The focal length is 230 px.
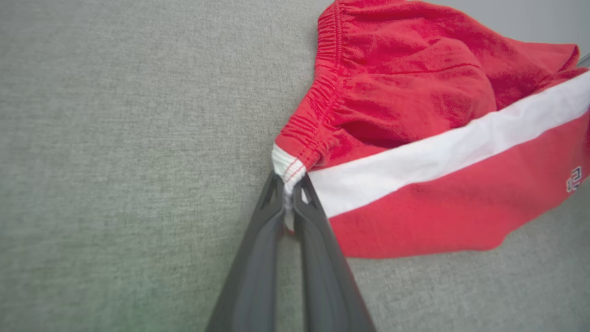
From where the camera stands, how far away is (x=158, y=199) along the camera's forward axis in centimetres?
9.1

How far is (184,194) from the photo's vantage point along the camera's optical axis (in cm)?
9.4

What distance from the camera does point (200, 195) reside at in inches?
3.75

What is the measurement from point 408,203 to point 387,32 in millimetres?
116

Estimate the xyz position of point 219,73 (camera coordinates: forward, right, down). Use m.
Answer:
(0.131, -0.043, -0.050)

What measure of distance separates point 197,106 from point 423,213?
12.7cm

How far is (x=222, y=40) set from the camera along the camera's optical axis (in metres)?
0.15

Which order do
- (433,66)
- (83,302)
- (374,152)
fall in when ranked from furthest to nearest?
(433,66) → (374,152) → (83,302)

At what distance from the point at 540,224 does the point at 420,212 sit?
0.357ft

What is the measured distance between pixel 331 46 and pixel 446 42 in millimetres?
76

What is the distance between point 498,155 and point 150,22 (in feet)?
0.76

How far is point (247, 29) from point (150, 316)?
0.558 feet

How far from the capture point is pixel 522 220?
128 mm

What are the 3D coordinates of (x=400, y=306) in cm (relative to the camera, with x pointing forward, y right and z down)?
(9.5, 4.7, 6.4)

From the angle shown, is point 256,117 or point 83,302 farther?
point 256,117

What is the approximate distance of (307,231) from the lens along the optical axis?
70 mm

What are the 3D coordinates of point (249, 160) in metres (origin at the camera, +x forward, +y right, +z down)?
(0.108, -0.021, 0.001)

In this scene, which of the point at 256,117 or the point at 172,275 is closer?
the point at 172,275

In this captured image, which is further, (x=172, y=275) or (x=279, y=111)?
(x=279, y=111)

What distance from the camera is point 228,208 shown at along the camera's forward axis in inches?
3.77

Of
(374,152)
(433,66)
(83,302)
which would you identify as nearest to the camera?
(83,302)

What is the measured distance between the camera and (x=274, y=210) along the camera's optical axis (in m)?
0.08

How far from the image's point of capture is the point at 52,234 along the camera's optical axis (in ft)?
0.25
